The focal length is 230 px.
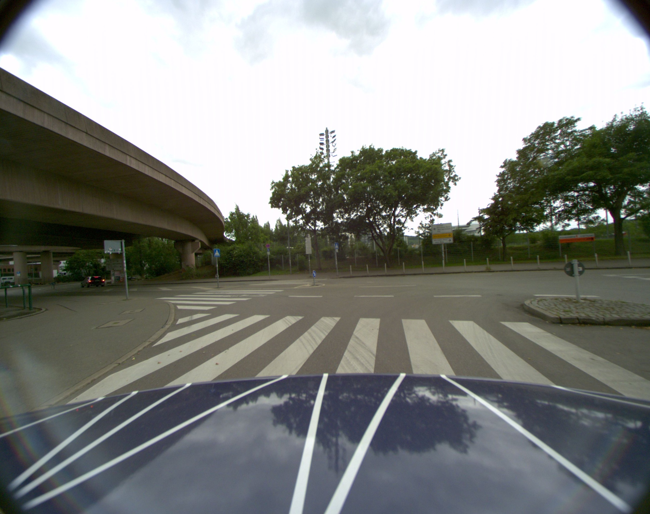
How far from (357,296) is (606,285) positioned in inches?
404

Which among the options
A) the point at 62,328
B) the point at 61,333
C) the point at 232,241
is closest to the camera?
the point at 61,333

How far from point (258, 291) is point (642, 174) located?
27390 mm

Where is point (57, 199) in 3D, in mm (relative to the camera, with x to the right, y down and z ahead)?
(-15483, -3430, 13125)

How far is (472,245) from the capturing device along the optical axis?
2652 centimetres

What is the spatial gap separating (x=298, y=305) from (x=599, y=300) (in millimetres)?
9677

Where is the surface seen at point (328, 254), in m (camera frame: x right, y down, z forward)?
(0.34, -0.71, 31.51)

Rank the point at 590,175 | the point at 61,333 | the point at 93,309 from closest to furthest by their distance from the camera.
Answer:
the point at 61,333
the point at 93,309
the point at 590,175

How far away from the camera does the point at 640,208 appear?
18818 mm

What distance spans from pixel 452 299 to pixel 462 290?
2.64 meters

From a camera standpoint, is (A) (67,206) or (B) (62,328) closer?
(B) (62,328)

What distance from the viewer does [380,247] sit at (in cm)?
2676

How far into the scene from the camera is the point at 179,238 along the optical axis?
114 feet

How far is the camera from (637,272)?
1261 cm

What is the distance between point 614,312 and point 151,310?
13373 mm

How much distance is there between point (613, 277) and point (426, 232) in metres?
16.1

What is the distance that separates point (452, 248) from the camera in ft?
87.7

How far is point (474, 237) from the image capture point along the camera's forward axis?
26.3 meters

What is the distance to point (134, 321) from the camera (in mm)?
6782

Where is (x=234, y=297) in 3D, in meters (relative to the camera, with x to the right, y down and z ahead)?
(-4.79, 1.97, 11.88)

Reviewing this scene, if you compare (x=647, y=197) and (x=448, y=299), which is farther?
(x=647, y=197)

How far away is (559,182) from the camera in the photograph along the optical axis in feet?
60.9

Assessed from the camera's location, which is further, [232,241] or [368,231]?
[232,241]
